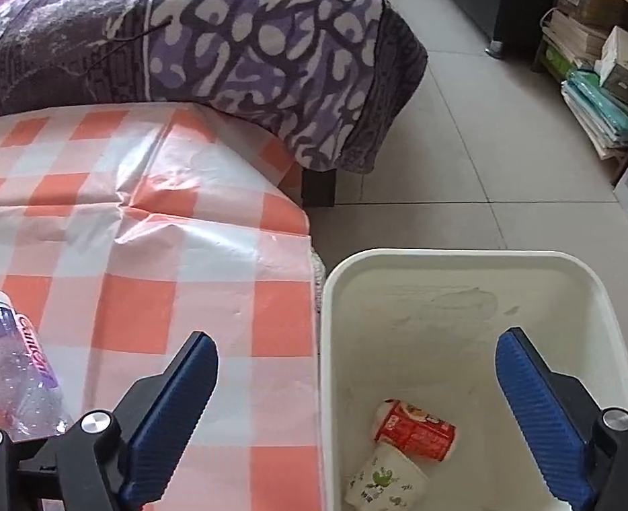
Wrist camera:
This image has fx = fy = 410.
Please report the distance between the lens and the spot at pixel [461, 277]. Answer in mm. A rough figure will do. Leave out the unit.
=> 304
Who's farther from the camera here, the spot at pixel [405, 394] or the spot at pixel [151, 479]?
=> spot at pixel [405, 394]
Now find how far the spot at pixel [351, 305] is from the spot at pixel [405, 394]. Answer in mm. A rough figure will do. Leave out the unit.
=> 214
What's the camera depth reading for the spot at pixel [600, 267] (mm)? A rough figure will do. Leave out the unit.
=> 593
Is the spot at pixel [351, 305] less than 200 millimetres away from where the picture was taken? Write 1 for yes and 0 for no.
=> 0
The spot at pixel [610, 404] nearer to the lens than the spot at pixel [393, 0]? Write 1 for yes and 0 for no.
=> 1
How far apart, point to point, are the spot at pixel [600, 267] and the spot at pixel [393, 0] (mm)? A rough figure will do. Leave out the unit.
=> 1190
